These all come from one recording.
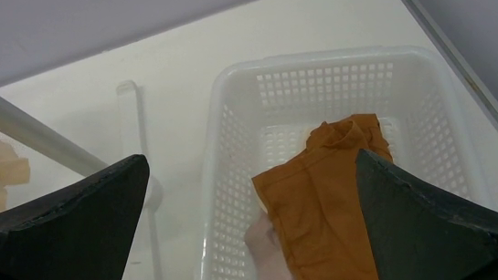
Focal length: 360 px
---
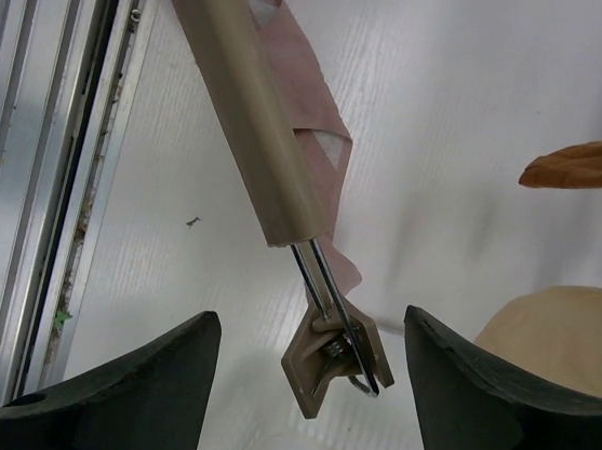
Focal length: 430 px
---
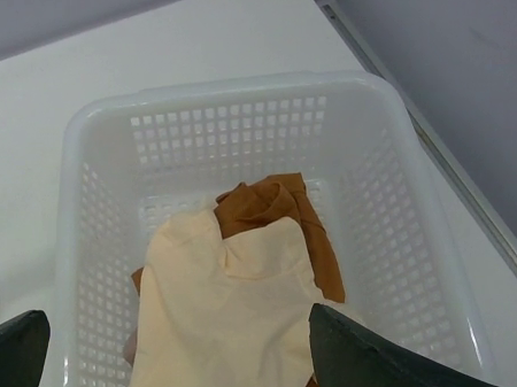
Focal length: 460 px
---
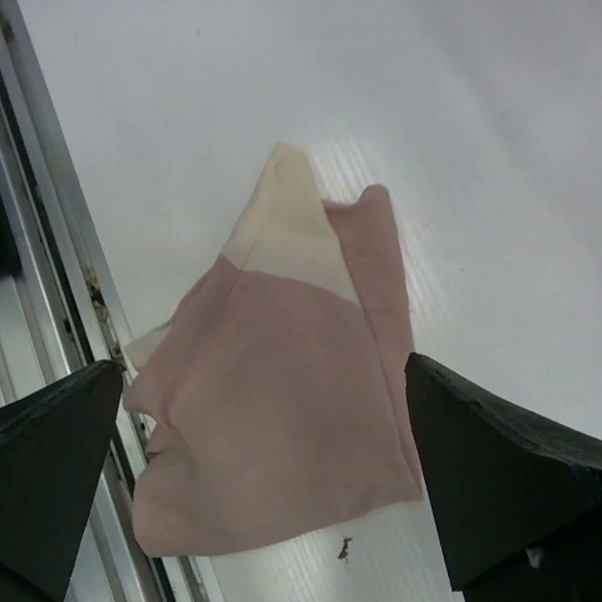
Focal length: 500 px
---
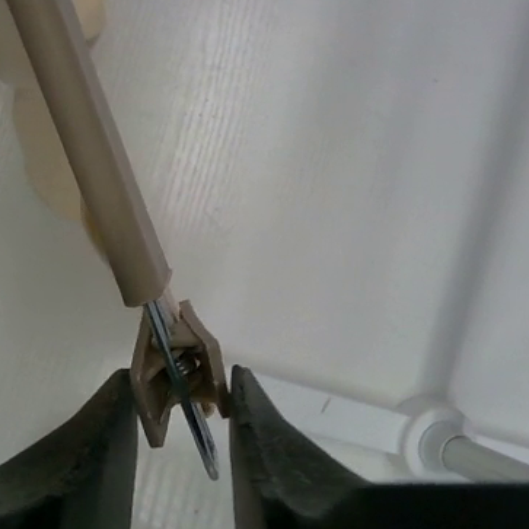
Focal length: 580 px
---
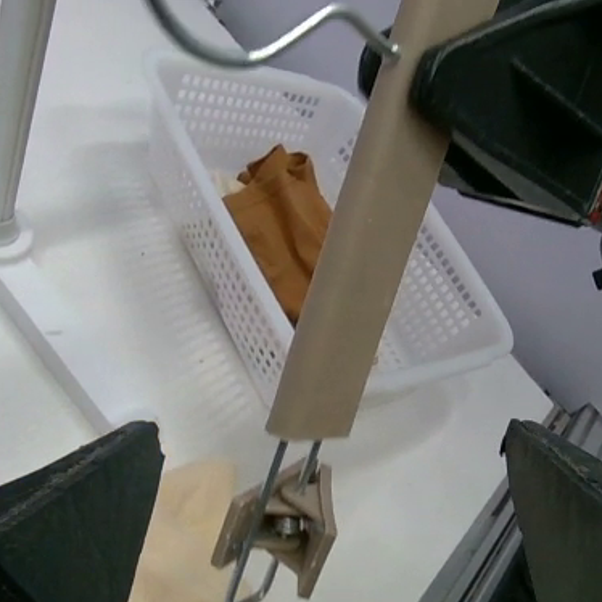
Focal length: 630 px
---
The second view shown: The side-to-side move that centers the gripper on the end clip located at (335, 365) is 0.8 cm right.
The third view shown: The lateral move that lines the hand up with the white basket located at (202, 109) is 1.4 cm right.
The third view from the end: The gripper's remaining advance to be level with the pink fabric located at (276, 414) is 4.5 cm.
